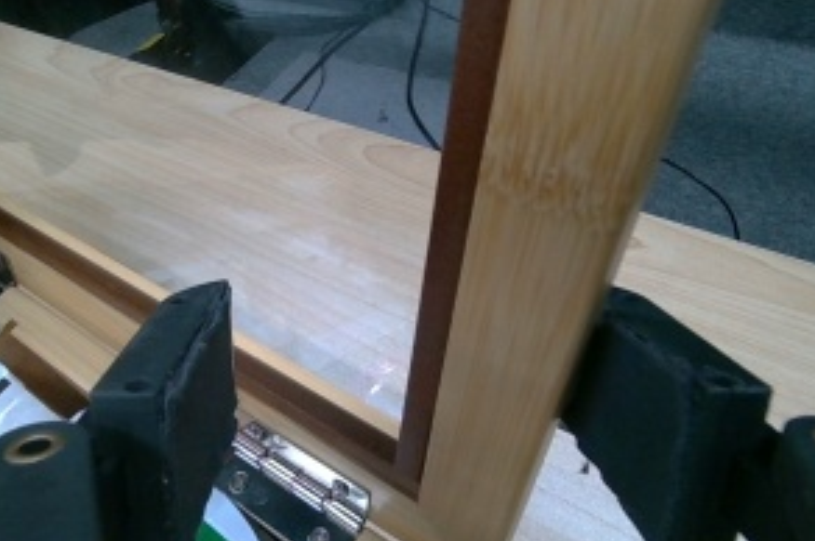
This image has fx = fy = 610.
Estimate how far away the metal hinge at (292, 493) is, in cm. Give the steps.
Physical size ~ 1.9 cm
Edge pixels: (271, 526), (315, 458)
Size in pixels = sqrt((315 - 271)**2 + (526 - 458)**2) = 81 px
Depth = focal length * physical size / size in pixels = 610 * 1.9 / 81 = 14.3 cm
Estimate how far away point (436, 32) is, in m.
1.51
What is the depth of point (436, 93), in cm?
137.7
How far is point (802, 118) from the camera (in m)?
1.17
